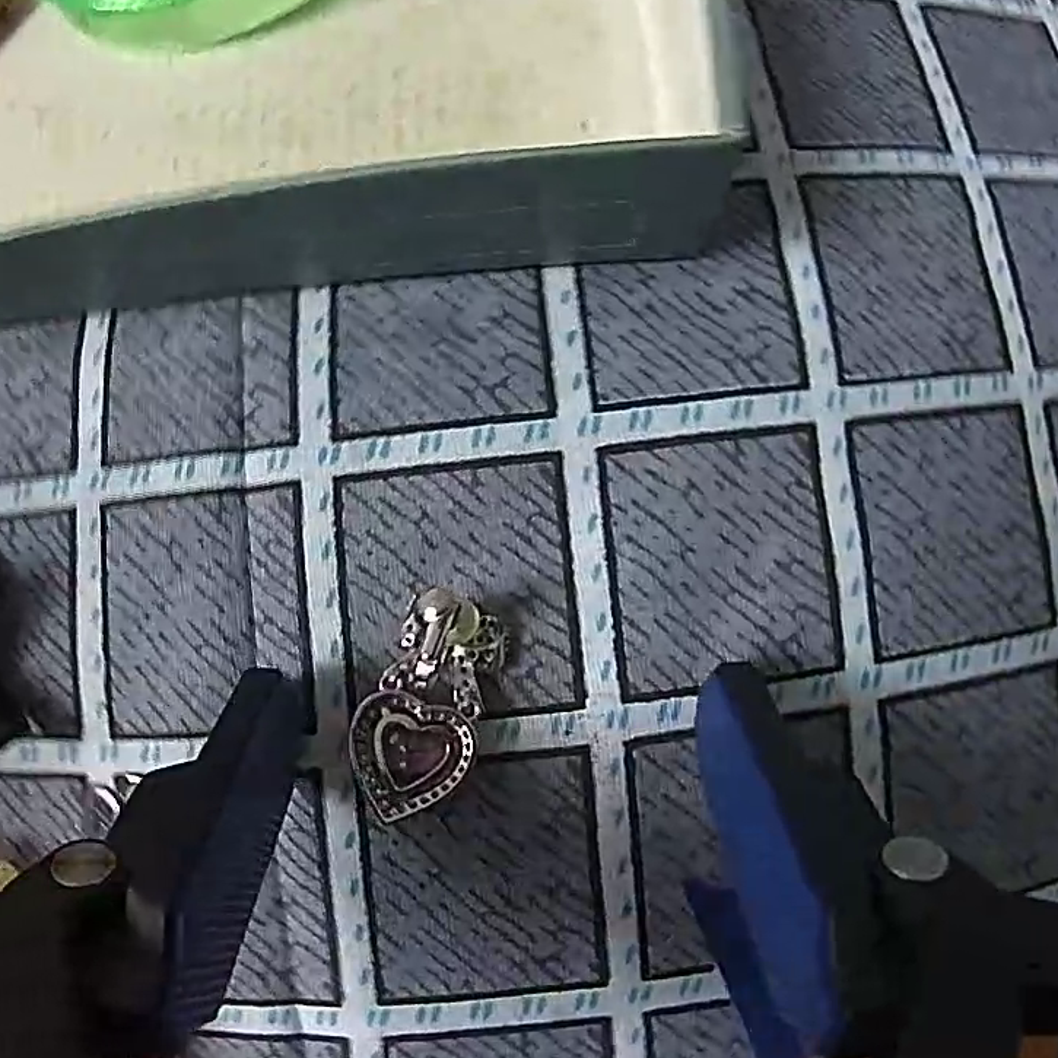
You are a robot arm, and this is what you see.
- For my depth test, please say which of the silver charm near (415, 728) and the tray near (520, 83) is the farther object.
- The tray.
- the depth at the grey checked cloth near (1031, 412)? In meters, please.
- 0.126 meters.
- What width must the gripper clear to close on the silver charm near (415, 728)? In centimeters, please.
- 1.5 centimeters.
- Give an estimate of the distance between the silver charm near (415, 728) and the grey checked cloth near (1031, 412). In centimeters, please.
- 10.7 centimeters.
